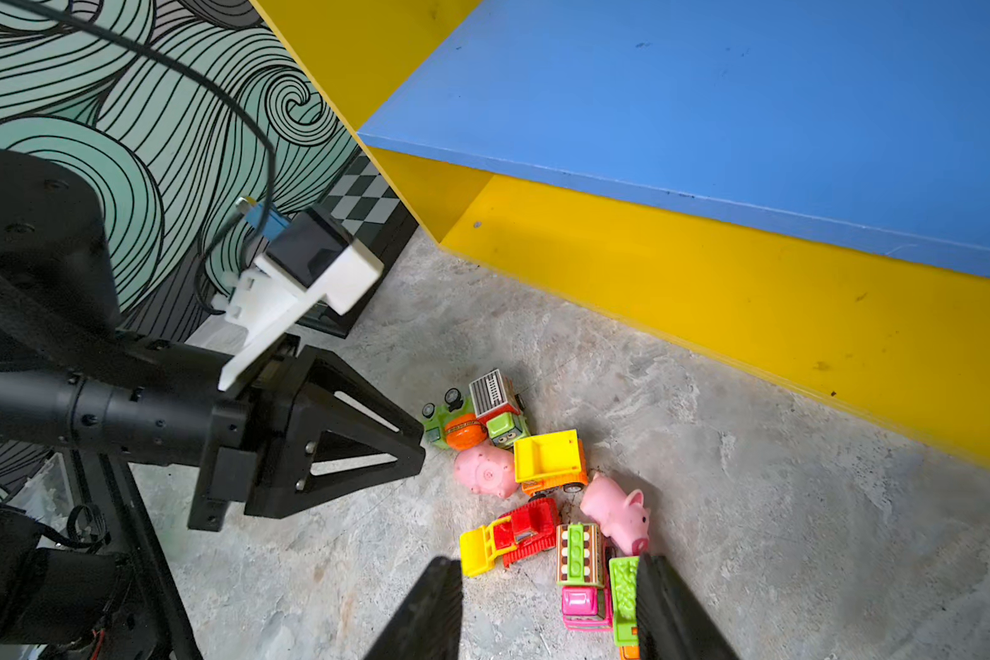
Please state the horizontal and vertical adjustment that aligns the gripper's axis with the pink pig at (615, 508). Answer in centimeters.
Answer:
4.2 cm to the right, 10.3 cm down
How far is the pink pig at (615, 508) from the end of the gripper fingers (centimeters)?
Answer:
15.8 cm
